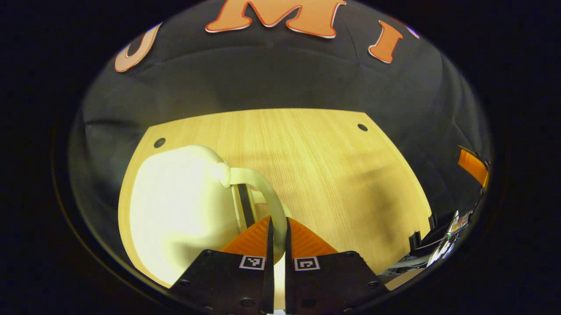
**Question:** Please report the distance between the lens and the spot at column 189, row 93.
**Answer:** 35.7cm

